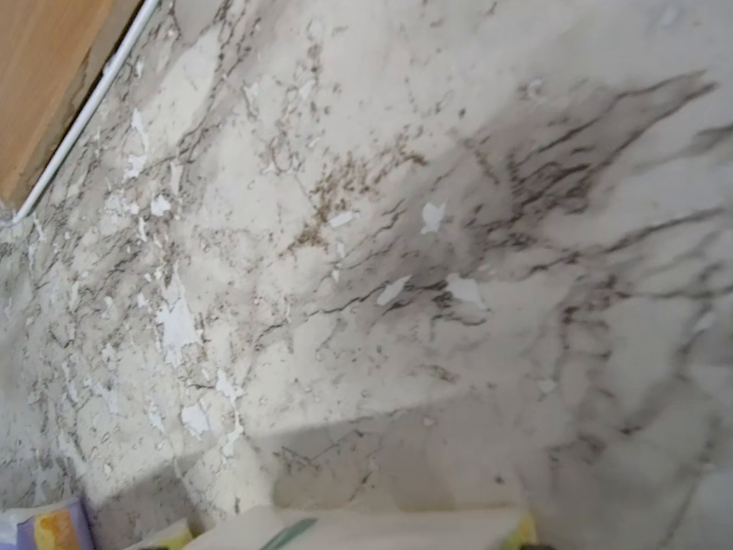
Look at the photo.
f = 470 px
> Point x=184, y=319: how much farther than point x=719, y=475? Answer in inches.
3.4
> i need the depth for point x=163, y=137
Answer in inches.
7.3
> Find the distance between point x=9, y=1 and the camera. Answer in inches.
8.9
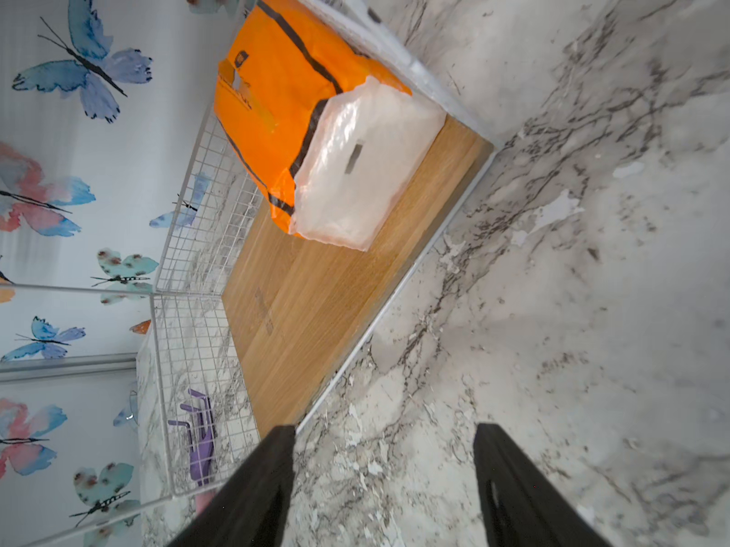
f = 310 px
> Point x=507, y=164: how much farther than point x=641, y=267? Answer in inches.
1.6
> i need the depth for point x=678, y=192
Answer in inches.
4.3
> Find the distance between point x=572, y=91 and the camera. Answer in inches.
5.4
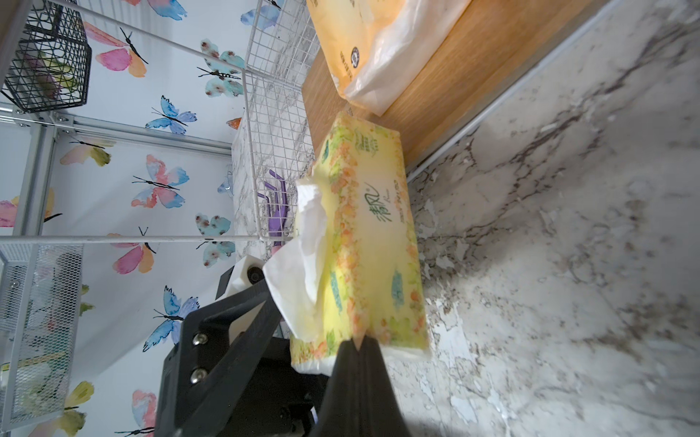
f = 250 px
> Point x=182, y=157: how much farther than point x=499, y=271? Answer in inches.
23.0
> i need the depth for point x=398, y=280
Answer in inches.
4.3
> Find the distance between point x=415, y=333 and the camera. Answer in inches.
4.0
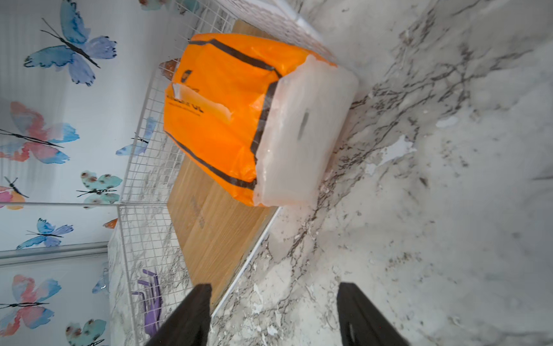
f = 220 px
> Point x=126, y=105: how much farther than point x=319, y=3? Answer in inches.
10.2
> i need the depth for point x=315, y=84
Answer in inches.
4.9
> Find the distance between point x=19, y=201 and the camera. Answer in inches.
19.5
